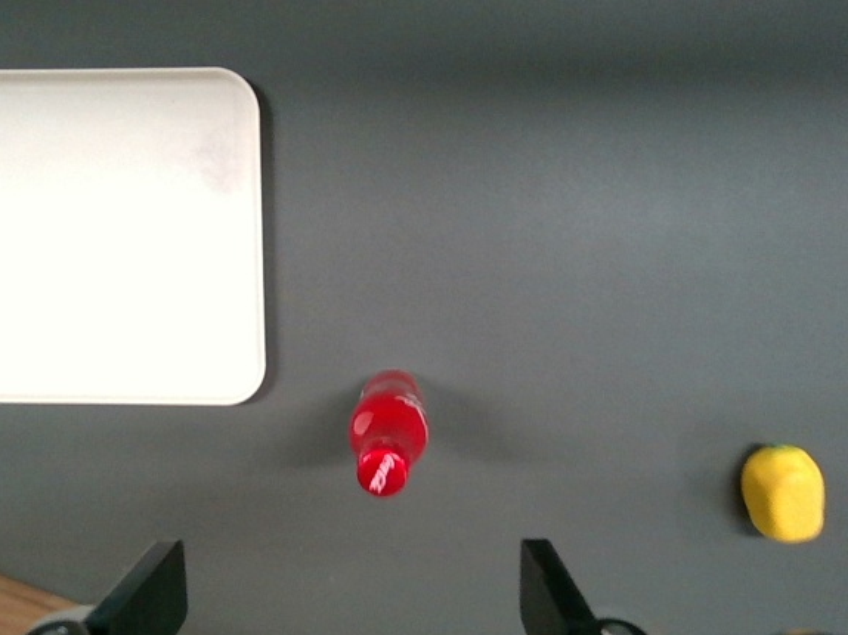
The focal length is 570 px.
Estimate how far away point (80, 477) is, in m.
0.493
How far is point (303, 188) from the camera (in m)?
0.456
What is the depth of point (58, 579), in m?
0.506
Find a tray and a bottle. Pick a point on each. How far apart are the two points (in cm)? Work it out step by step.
Tray: pixel (81, 238), depth ≈ 46.6 cm
Bottle: pixel (389, 428), depth ≈ 33.6 cm
Difference across the image ≈ 28.8 cm
Depth difference = 46.6 - 33.6 = 13.0 cm
Total distance = sqrt(difference across the image^2 + depth difference^2) = sqrt(28.8^2 + 13.0^2) = 31.6 cm
